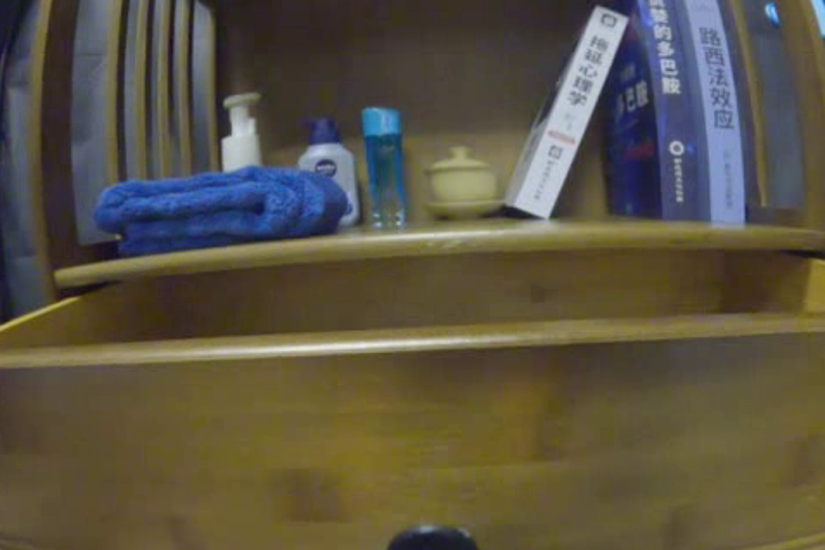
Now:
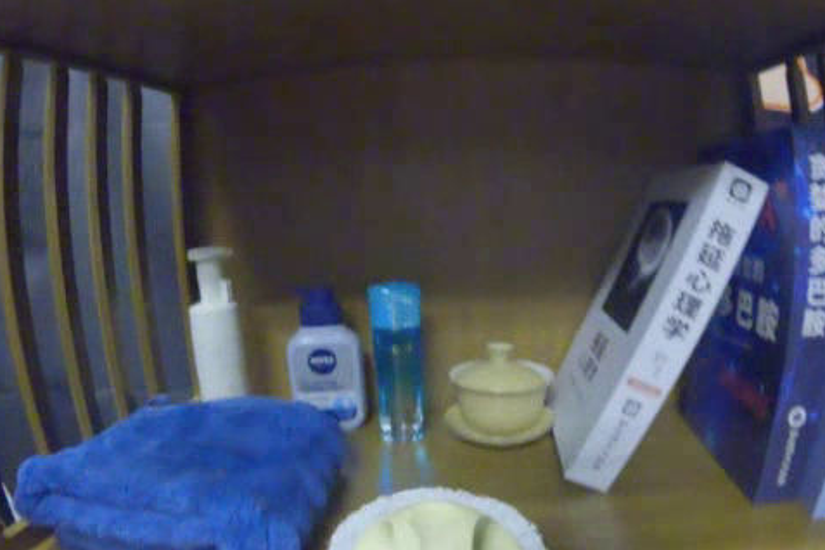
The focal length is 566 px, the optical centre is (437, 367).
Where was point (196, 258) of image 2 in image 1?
[230, 104]
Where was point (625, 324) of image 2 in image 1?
[546, 114]
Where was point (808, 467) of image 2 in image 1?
[698, 186]
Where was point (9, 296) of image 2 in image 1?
[113, 89]
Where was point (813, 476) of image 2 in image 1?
[703, 191]
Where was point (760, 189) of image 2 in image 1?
[622, 20]
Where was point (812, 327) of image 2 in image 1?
[669, 88]
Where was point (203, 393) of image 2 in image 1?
hidden
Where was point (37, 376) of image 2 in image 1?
[122, 145]
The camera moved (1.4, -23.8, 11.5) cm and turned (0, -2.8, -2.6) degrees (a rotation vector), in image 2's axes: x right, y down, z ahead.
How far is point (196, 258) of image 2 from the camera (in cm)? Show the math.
Match in image 1: (230, 104)
Lens distortion: too large to triangulate
Depth ≈ 42.3 cm
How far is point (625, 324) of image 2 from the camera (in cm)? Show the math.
Match in image 1: (546, 114)
Lens distortion: too large to triangulate
Depth ≈ 36.9 cm
